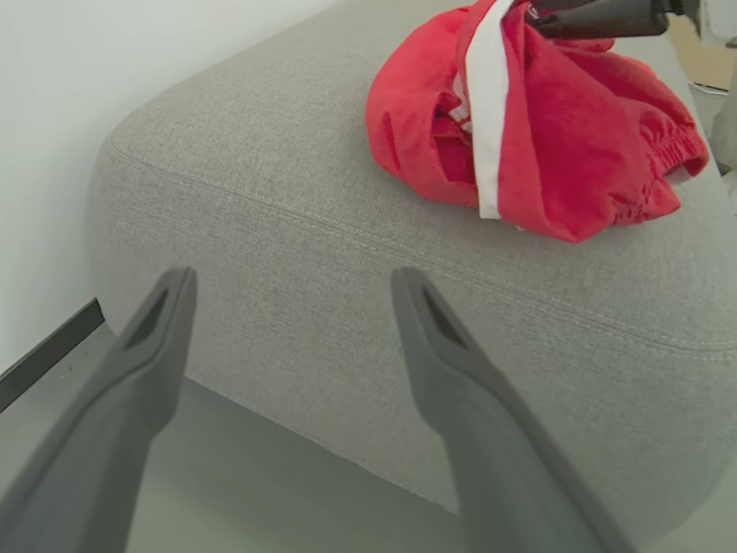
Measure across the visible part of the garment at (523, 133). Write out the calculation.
Actual size: about 14.9 cm
Opposite edges: (429, 198), (632, 60)
Size in the image = sqrt((632 - 429)^2 + (198 - 60)^2) = 245 px
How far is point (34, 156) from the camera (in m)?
0.478
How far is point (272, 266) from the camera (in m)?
0.348
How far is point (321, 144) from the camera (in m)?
0.373
